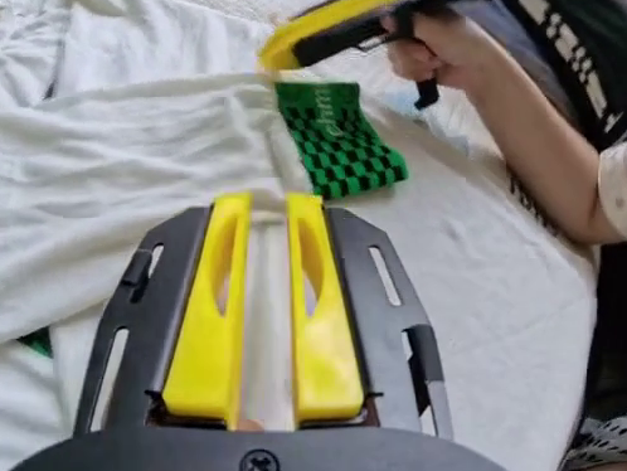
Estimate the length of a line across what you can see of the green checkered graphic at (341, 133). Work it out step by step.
True size ≈ 13.0 cm
Opposite edges: (320, 82), (365, 192)
Size in pixels = sqrt((365 - 320)^2 + (192 - 82)^2) = 119 px
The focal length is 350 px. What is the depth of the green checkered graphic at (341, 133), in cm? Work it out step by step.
Distance = focal length * true size / size in pixels = 350 * 13.0 / 119 = 38.2 cm
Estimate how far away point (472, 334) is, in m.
0.305
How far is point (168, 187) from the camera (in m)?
0.300
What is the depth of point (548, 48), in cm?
53.6
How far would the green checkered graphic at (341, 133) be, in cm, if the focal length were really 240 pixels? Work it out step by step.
Distance = focal length * true size / size in pixels = 240 * 13.0 / 119 = 26.2 cm
